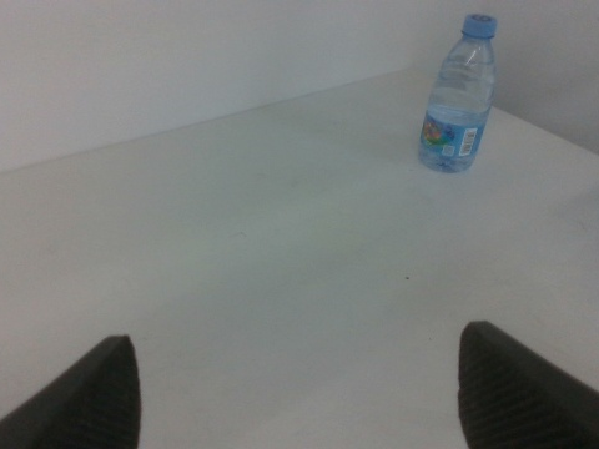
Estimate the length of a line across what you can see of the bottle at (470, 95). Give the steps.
Real span ≈ 6.0 cm
Endpoints: (434, 85), (490, 101)
Span in the image = √((490 - 434)² + (101 - 85)²) = 58 px
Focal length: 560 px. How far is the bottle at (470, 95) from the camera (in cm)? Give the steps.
Depth = focal length × real span / span in the image = 560 × 6.0 / 58 = 57.9 cm
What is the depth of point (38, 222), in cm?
53.0
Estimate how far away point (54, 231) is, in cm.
52.1
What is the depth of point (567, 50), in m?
0.808
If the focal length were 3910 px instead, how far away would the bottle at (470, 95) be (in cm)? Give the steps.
Depth = focal length × real span / span in the image = 3910 × 6.0 / 58 = 404.5 cm
